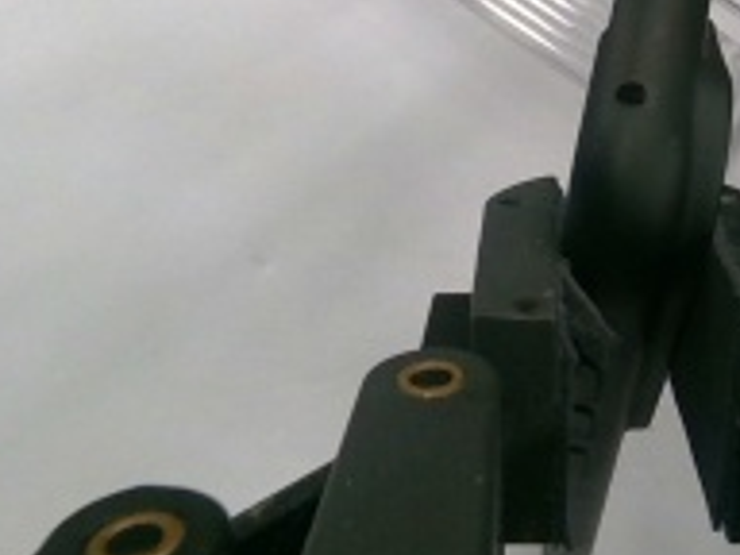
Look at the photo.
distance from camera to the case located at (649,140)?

approximately 7.4 centimetres

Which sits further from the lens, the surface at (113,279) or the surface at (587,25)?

the surface at (587,25)

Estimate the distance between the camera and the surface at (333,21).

approximately 34.0 centimetres

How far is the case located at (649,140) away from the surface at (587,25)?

approximately 32.4 centimetres

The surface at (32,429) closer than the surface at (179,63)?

yes

